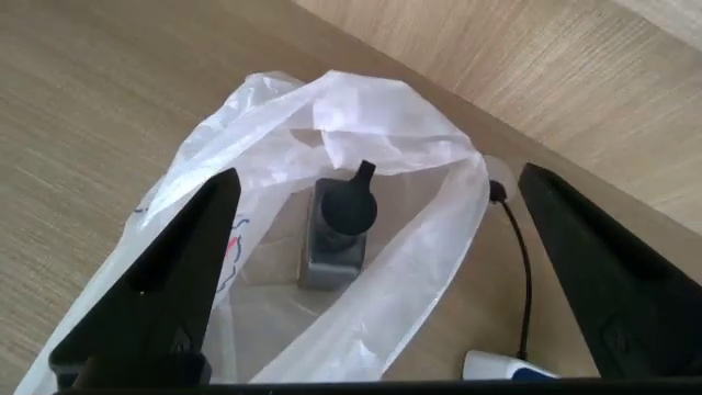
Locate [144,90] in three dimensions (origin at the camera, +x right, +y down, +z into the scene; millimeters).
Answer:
(-181, -93, 308)

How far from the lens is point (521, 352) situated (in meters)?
0.32

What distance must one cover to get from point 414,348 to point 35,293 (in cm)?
28.2

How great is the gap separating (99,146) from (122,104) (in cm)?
4.2

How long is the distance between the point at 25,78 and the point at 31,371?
22.7 cm

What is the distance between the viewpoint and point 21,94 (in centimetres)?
28.4

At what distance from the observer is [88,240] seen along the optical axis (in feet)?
0.85

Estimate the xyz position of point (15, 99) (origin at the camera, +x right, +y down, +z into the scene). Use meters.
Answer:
(-0.269, -0.078, 0.282)

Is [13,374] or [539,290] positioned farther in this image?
[539,290]

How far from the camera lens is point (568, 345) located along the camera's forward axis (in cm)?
33.3

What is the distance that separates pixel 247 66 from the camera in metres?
0.34

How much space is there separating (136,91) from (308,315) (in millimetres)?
241

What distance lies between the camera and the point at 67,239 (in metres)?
0.26

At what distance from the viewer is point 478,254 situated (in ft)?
1.11

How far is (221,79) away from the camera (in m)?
0.33

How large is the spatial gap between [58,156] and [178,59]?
0.417 ft

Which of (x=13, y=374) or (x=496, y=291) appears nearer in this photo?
(x=13, y=374)

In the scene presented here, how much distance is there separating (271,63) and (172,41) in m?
0.09

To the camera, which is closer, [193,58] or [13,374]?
[13,374]

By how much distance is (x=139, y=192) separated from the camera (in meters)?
0.28

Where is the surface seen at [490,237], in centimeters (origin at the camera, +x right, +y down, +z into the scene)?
(13.5, 3.9, 34.7)
